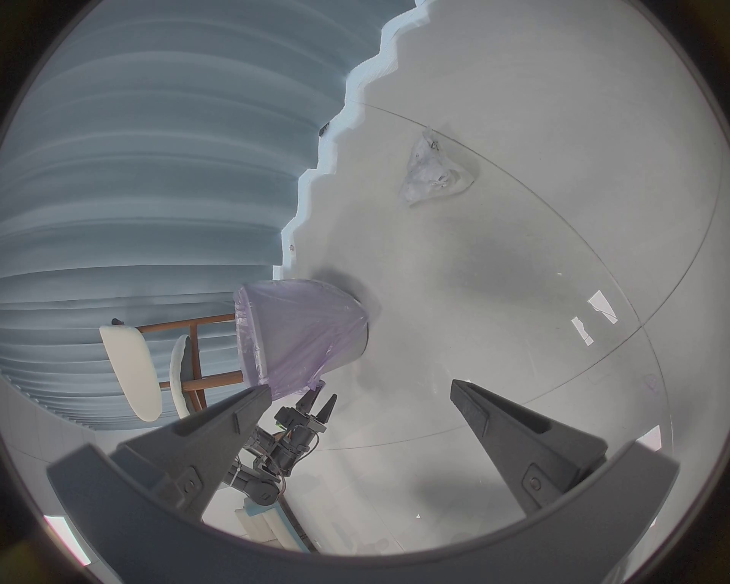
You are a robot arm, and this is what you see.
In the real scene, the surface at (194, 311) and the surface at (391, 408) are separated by 0.92m, point to point.
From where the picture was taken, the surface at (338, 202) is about 0.48m away.
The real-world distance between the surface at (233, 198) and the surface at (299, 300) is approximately 0.44m.
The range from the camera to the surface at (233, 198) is 0.49m.
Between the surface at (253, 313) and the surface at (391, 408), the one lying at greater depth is the surface at (391, 408).
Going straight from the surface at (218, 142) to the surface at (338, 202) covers 0.35m.
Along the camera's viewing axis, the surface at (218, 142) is 0.33m out.
